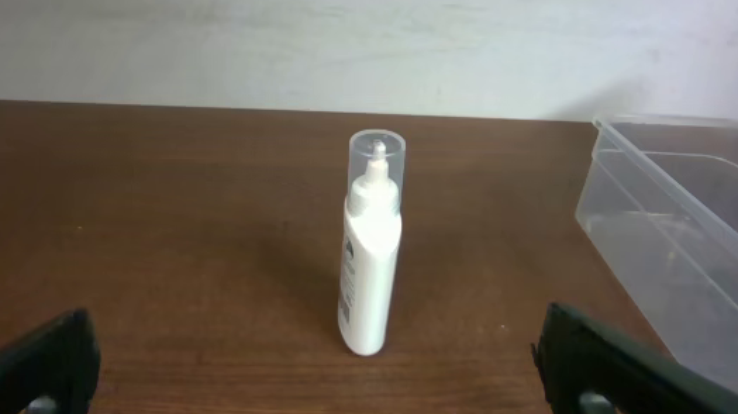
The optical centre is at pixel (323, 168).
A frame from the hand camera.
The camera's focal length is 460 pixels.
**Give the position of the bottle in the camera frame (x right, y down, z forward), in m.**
0.026, 0.027, 0.245

